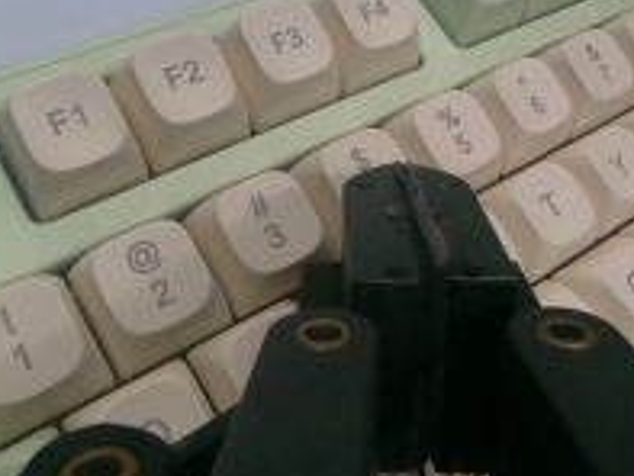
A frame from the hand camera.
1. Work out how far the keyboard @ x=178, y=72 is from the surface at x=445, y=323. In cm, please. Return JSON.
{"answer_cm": 6.0}
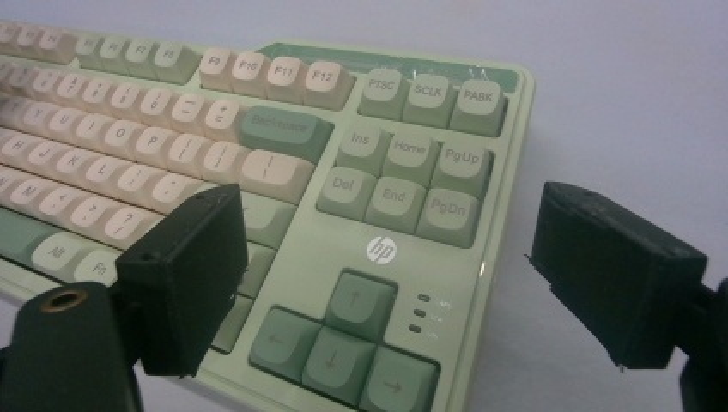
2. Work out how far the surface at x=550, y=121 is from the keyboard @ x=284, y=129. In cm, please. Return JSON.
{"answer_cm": 12.3}
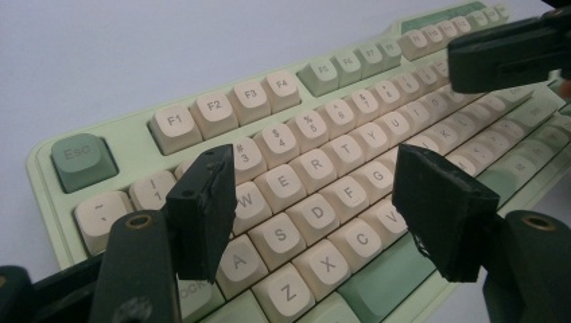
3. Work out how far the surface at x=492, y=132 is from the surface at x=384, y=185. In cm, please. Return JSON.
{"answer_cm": 9.0}
